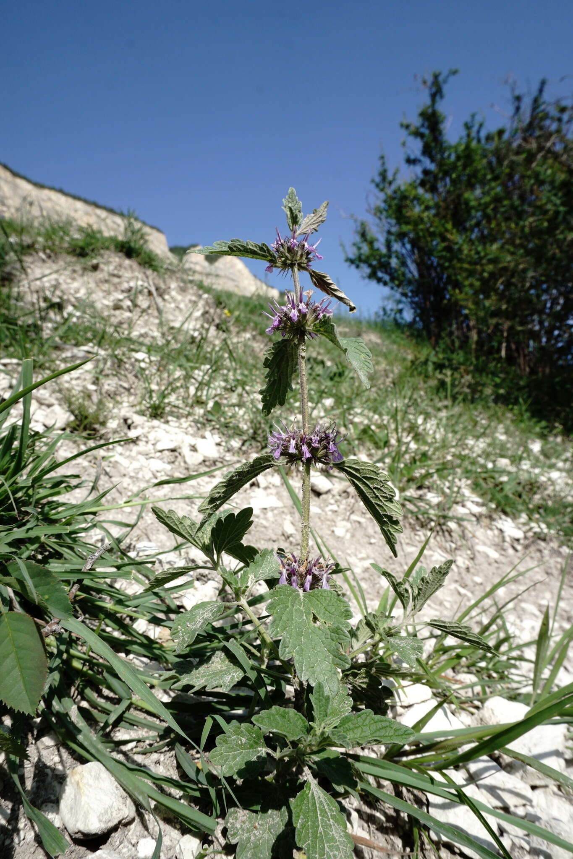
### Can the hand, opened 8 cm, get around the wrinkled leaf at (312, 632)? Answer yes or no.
Yes

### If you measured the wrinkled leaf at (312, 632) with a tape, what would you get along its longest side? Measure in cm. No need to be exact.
5 cm

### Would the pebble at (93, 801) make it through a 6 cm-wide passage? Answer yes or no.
Yes

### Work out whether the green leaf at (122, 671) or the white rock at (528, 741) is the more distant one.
The white rock

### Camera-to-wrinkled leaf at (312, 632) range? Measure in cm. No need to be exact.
23 cm

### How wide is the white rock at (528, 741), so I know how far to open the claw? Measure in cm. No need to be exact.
5 cm

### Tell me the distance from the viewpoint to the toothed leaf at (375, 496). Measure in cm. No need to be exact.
26 cm

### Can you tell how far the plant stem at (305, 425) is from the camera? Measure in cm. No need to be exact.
27 cm

